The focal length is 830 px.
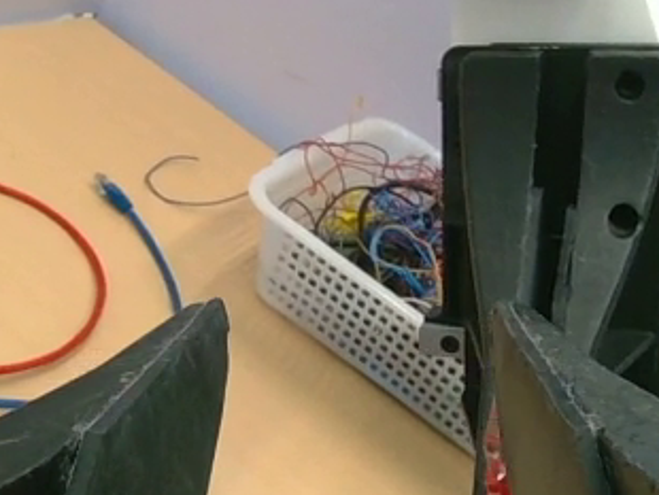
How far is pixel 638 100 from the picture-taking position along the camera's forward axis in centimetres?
19.5

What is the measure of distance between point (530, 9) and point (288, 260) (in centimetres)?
43.9

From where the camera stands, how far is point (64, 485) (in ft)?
0.267

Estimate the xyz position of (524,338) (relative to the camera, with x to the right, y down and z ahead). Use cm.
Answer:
(2.8, 1.3, 12.0)

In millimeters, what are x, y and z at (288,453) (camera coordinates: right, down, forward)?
(-28, 142, 581)

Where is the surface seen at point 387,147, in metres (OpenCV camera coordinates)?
(0.057, -0.096, 0.796)

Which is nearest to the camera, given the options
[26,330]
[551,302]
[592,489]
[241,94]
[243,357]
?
[592,489]

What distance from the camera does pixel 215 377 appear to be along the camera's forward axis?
146 millimetres

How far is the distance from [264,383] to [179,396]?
0.509m

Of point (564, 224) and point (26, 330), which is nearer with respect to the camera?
point (564, 224)

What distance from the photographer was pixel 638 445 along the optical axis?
7.9cm

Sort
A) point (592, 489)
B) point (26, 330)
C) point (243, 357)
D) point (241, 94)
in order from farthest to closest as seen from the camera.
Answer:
1. point (241, 94)
2. point (243, 357)
3. point (26, 330)
4. point (592, 489)

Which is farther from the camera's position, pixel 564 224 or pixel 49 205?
pixel 49 205

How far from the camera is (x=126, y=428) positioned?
0.098 m

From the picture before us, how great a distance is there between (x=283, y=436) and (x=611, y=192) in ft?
1.429

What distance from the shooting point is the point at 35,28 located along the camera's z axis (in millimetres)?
889

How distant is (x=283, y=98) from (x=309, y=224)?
0.241 metres

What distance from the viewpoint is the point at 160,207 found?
28.98 inches

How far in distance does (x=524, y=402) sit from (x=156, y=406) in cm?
5.1

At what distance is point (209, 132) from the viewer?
0.868 m

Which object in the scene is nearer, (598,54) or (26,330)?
(598,54)

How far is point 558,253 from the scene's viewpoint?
0.196m
